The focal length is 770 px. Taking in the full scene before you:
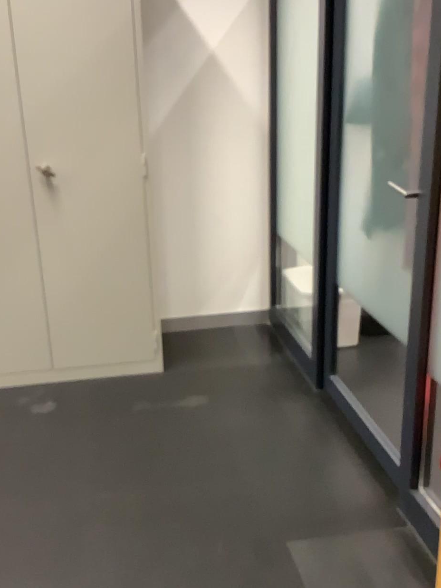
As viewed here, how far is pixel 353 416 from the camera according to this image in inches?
118

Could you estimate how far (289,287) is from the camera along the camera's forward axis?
4014 millimetres

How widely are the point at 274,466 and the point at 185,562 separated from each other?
61 cm

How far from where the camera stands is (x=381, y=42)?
246 centimetres

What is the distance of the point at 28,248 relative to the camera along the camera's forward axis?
129 inches

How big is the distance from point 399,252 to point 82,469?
1.34 meters

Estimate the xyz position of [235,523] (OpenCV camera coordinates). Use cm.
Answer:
(5, 73, 239)

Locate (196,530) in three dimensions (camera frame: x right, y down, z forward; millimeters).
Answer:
(-75, 738, 2361)

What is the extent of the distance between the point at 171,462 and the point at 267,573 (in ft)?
2.29

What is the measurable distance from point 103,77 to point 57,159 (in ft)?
1.25

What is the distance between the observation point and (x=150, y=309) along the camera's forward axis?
11.4ft

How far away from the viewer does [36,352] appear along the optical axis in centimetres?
342

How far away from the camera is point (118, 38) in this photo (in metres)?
3.06

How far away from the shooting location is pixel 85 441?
9.53 feet

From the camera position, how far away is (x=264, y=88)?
12.3 ft

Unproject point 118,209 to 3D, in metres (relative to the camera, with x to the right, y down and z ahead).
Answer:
(-0.44, -0.36, 3.28)

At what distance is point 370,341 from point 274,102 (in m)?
1.26
